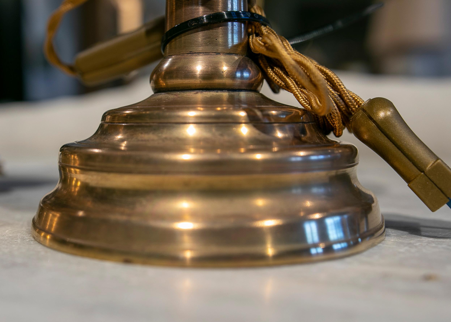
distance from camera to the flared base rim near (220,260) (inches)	8.8
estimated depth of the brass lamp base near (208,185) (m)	0.232
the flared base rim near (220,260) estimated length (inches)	4.8
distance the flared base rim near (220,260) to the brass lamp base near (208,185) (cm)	2.8
